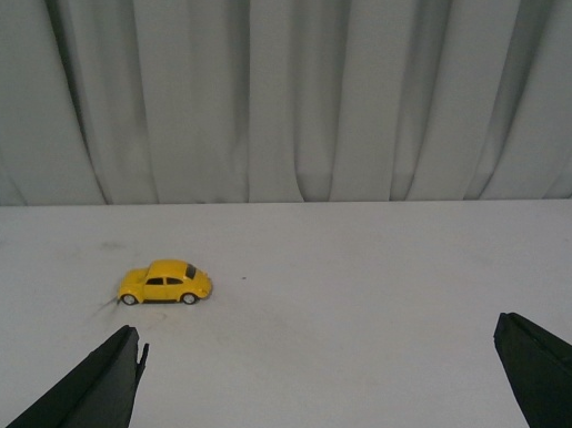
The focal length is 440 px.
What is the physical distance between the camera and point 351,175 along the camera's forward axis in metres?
0.667

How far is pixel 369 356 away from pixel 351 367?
0.081 feet

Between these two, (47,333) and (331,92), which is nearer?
(47,333)

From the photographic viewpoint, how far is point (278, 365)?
427mm

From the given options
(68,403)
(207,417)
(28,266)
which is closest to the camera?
(68,403)

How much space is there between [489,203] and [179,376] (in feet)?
1.813

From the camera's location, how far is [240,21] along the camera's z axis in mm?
541

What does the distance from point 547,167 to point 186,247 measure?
539 mm

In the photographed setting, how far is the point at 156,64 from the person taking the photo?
1.825 feet

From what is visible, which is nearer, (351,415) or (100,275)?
(351,415)

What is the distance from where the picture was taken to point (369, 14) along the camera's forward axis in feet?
1.762

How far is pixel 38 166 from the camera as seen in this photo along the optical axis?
24.61 inches

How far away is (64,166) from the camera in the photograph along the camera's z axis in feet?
2.071

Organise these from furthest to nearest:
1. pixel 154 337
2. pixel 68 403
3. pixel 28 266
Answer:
pixel 28 266 → pixel 154 337 → pixel 68 403

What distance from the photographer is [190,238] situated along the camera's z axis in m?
0.620

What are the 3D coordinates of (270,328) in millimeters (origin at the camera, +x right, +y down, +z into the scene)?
(-17, 124, 472)

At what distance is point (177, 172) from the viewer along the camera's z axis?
0.649 m

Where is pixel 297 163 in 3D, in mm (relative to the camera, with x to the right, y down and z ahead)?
(16, -74, 658)

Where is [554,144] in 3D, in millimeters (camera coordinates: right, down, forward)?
(382, -99, 648)

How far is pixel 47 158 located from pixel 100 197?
0.095m

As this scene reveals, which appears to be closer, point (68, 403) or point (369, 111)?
point (68, 403)

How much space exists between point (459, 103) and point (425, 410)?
405 mm

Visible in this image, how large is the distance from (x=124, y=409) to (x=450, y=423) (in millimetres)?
362
